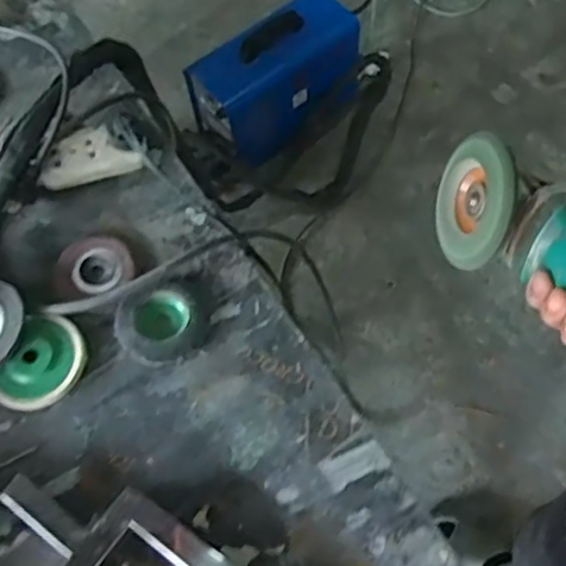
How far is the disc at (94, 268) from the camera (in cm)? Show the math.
Opposite edges: (52, 284), (133, 257)
True span ≈ 9.1 cm
Span in pixels = sqrt((133 - 52)^2 + (284 - 257)^2) = 85 px
Focal length ≈ 680 px
Depth = focal length * true span / span in pixels = 680 * 9.1 / 85 = 72.8 cm
